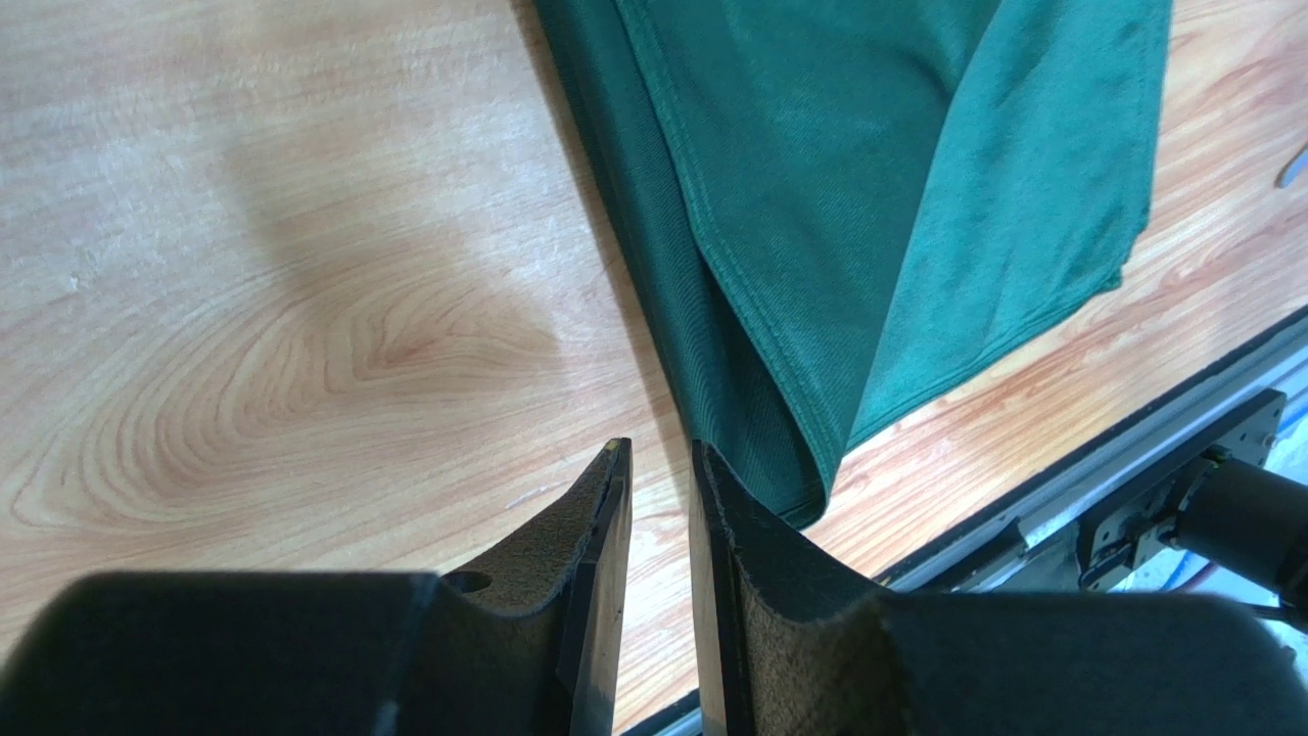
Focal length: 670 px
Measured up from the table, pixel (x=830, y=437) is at 1.9 cm.
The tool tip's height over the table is 4.5 cm.
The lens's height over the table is 15.9 cm.
